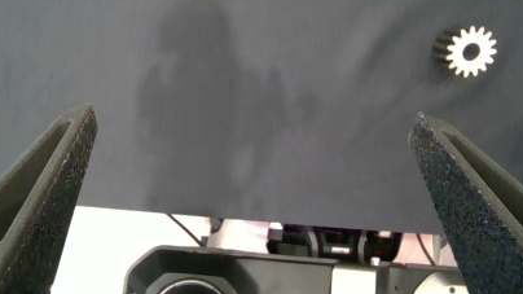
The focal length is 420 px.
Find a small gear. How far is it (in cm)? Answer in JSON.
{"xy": [465, 45], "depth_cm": 34.5}
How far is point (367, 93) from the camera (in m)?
0.380
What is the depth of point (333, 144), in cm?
39.3
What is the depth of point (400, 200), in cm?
41.0
